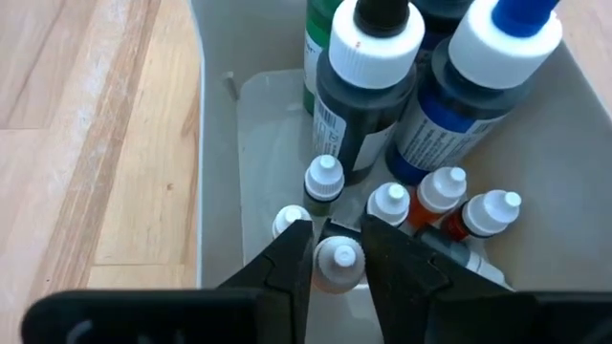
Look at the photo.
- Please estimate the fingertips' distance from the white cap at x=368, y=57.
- 56 mm
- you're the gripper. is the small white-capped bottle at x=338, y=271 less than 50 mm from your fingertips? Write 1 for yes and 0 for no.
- 1
